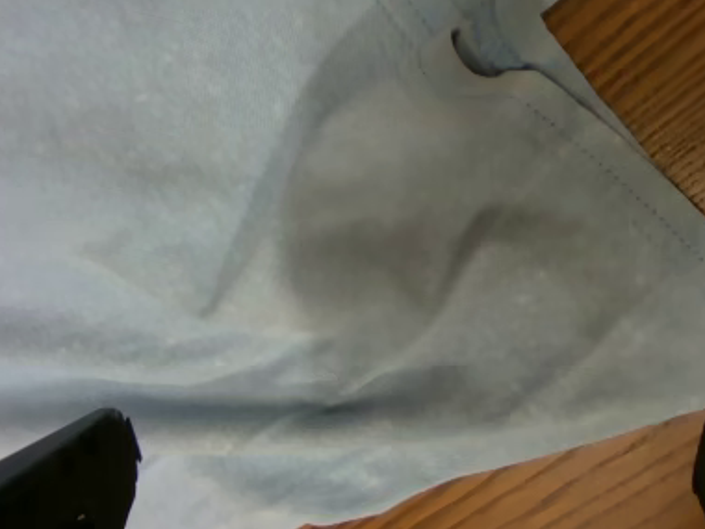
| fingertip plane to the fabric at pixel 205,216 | 0.10m |
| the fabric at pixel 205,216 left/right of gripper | Left |
